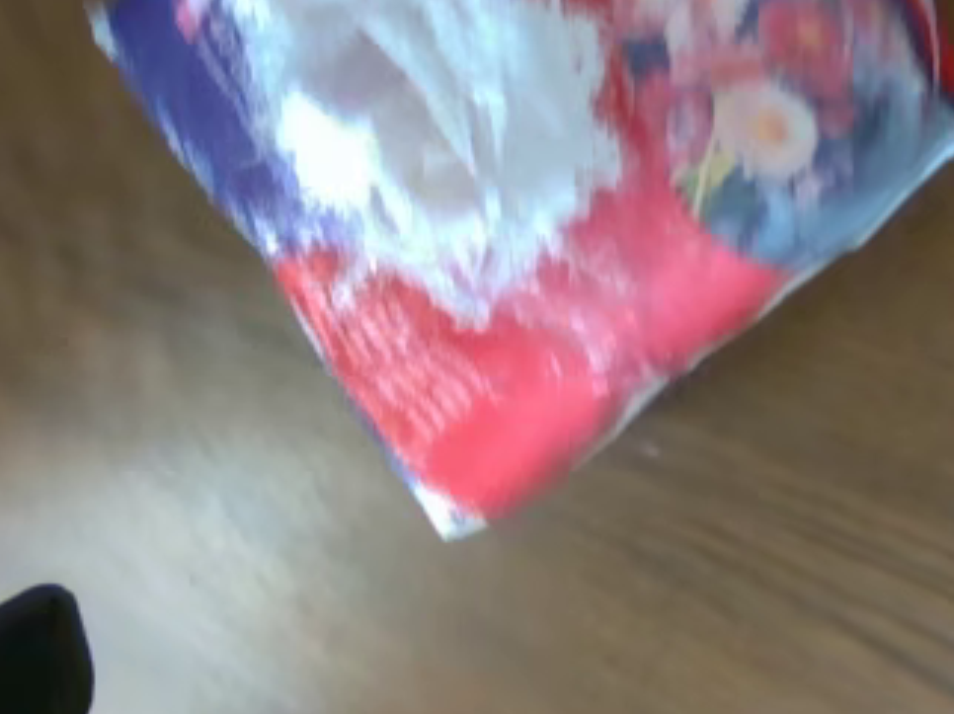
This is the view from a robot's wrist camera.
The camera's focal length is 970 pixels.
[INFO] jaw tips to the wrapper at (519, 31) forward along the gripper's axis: 73 mm.
